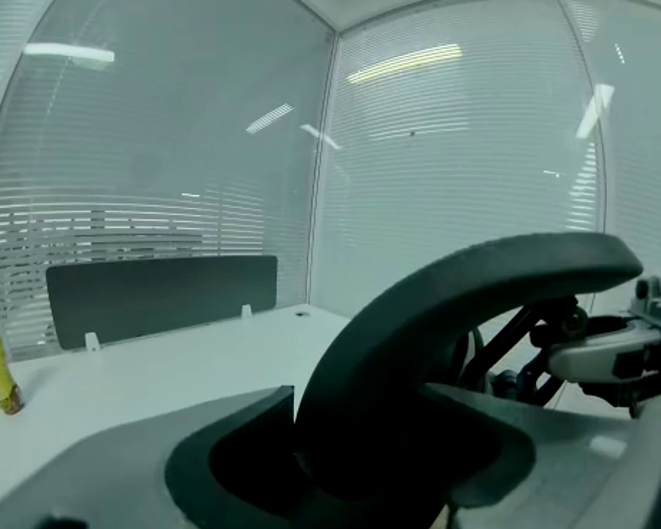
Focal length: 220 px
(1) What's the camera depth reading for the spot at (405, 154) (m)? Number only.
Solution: 0.787
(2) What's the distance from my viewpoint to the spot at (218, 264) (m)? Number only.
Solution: 0.757
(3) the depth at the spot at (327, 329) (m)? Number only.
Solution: 0.821
